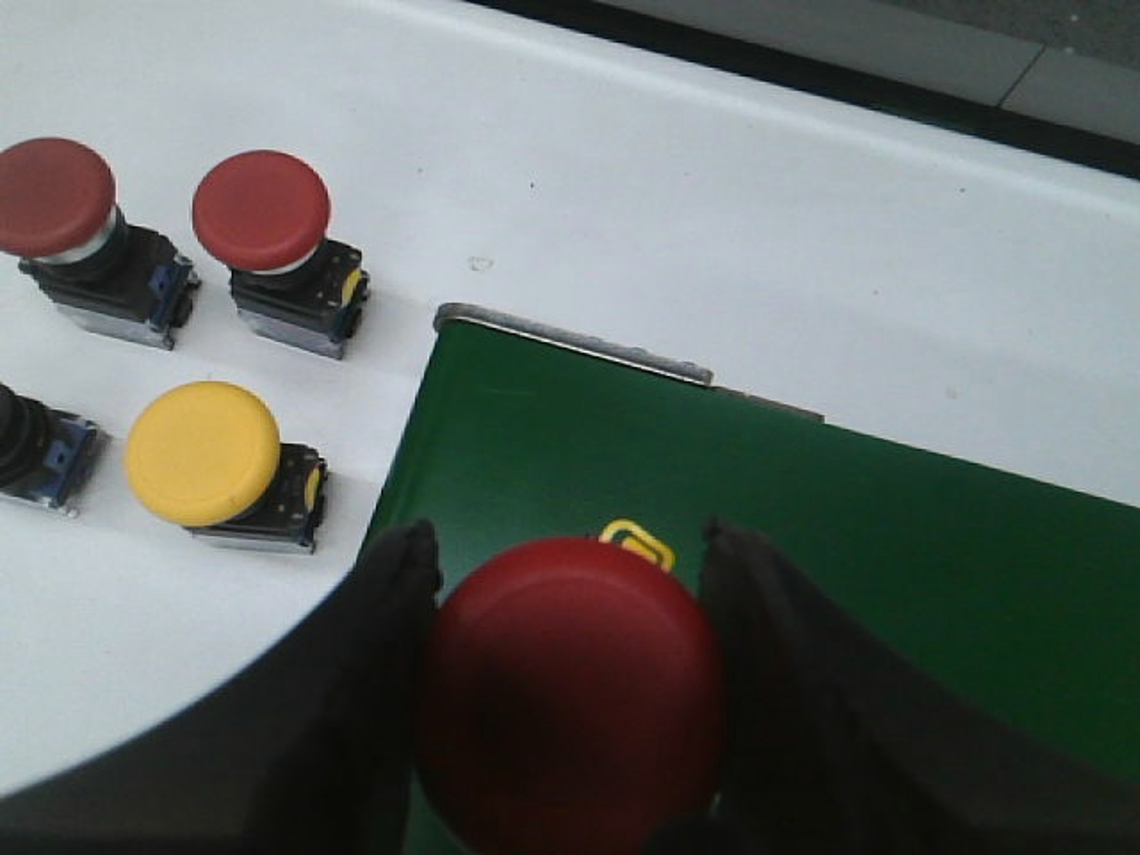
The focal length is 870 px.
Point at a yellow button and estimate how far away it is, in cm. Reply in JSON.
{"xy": [203, 446], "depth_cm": 22.3}
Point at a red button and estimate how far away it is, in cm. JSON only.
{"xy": [262, 205], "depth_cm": 24.8}
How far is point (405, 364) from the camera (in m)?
0.31
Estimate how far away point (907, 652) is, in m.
0.22
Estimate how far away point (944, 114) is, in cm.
36.7
